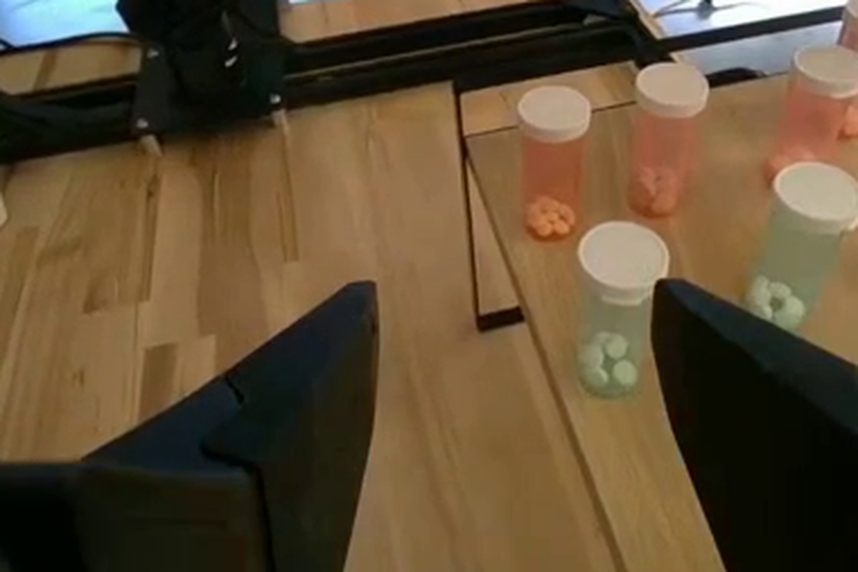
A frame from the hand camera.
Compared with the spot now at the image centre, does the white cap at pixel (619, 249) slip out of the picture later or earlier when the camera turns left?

Earlier

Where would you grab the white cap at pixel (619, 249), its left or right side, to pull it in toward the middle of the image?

Left

